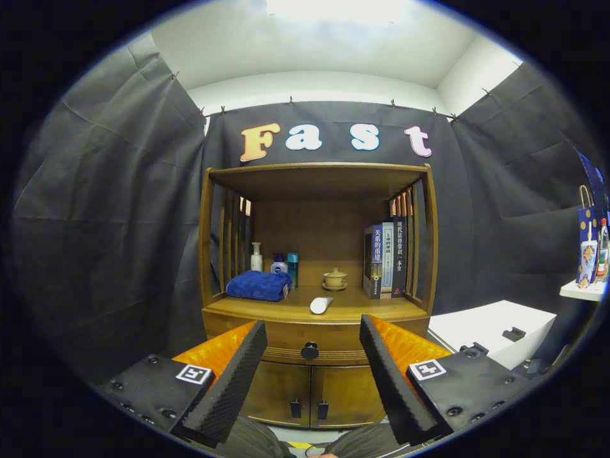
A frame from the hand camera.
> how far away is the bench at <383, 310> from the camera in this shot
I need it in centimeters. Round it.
49
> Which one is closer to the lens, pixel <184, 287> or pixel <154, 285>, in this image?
pixel <154, 285>
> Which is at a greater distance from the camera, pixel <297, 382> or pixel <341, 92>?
pixel <341, 92>
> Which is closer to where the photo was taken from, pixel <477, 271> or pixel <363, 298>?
pixel <363, 298>
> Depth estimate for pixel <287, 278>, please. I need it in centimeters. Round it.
71
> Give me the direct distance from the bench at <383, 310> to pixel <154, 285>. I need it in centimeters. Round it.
115
